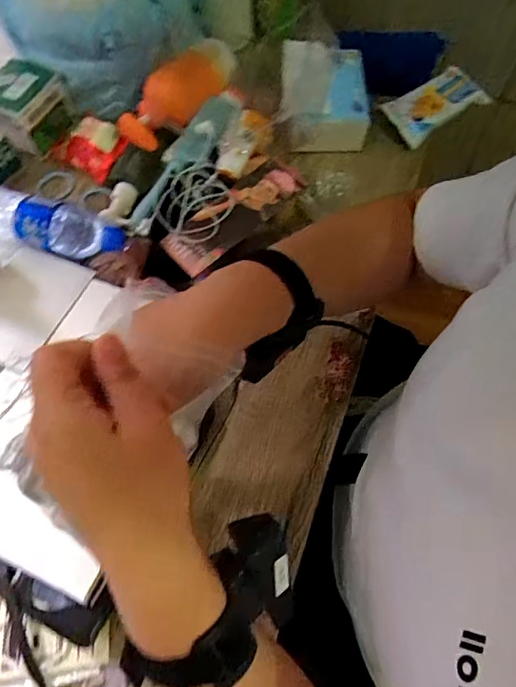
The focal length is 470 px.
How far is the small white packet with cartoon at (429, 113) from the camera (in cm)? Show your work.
Edges: (395, 129), (474, 81)
Real size ≈ 12.8 cm
Size in the image = √((474 - 395)² + (129 - 81)²) = 92 px
Distance from the camera = focal length · real size / size in the image = 470 · 12.8 / 92 = 65.4 cm
